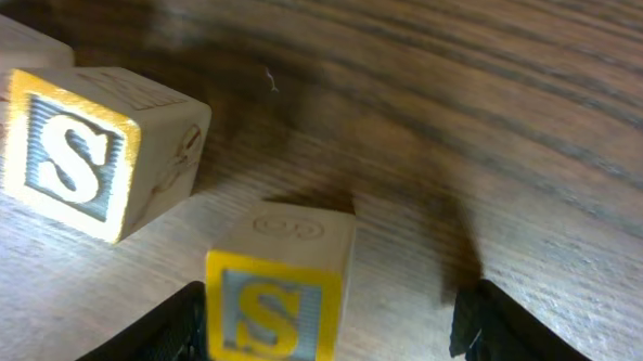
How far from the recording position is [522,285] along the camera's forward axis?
0.096 meters

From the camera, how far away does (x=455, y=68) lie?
8.3cm

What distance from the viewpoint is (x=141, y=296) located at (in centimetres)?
12.4

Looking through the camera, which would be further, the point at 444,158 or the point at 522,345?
the point at 444,158

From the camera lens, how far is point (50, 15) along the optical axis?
97 millimetres

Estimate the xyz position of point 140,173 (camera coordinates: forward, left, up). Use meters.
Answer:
(0.076, 0.039, 0.001)

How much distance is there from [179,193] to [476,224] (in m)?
0.081

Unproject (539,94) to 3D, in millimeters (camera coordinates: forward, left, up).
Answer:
(81, -51, 20)

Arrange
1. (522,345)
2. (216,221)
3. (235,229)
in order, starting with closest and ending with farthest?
(522,345), (235,229), (216,221)

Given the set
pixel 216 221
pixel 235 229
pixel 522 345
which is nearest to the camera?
pixel 522 345

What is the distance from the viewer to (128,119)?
6.9 cm

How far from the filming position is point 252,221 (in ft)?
0.292

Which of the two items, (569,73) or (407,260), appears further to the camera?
(407,260)

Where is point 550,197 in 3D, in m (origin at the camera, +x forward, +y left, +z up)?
(0.088, -0.057, -0.004)

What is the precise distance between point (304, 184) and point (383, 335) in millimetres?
54

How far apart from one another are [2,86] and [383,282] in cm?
11.1

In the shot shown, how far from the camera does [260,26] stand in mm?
88

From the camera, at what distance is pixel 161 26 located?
93mm

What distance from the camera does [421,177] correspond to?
0.303ft

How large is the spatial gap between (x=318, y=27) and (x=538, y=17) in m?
0.049

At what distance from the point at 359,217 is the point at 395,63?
4.2 cm

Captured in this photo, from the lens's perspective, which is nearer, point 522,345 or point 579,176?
point 522,345
